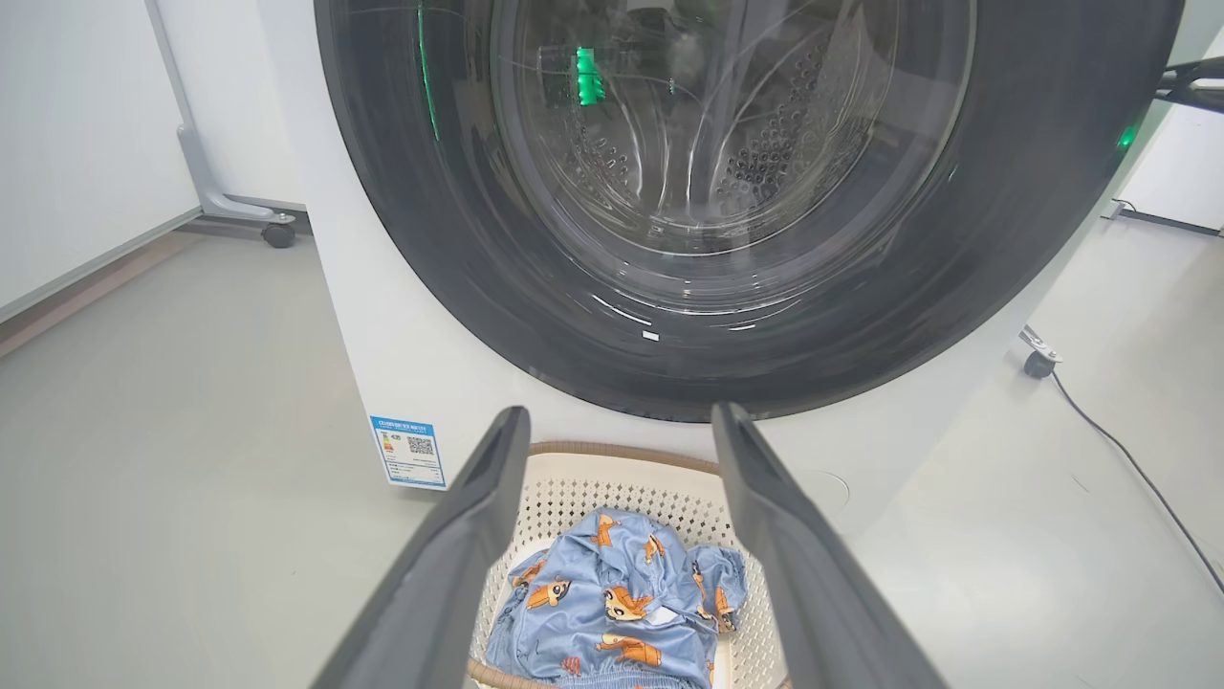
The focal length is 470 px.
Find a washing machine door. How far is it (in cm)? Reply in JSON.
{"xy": [459, 238], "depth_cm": 34.1}
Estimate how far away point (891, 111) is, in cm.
31.1
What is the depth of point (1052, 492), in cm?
72.1
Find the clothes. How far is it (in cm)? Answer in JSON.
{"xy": [622, 613], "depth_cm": 39.1}
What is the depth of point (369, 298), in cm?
40.4
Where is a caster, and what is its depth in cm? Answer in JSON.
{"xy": [1038, 361], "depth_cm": 98.3}
